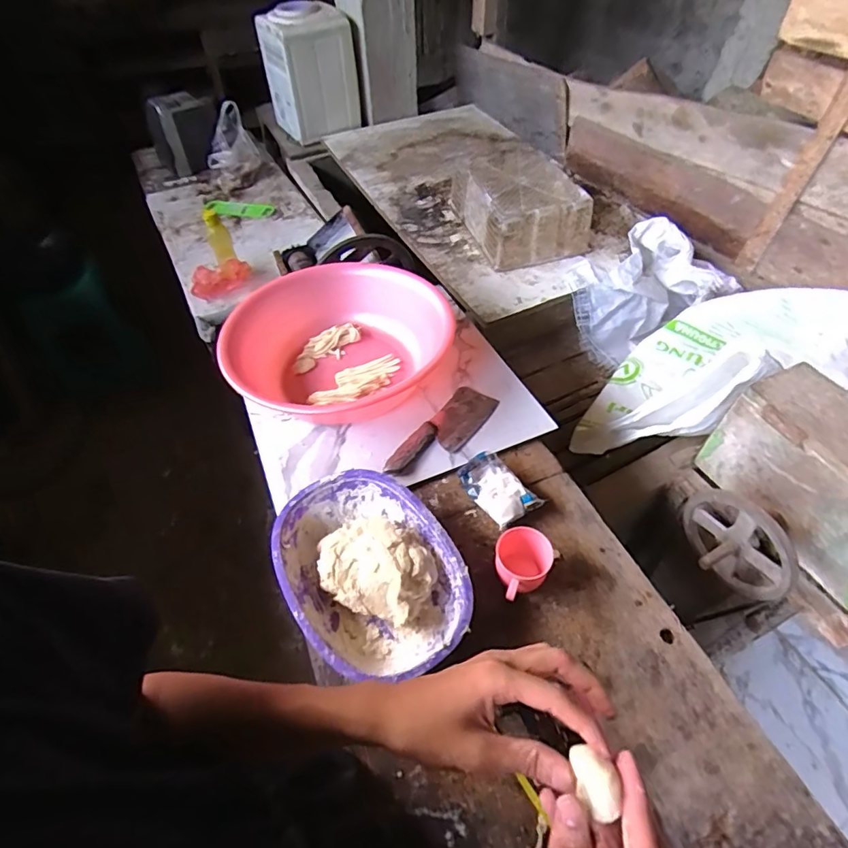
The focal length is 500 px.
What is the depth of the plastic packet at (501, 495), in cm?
79.5
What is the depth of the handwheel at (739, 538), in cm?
86.7
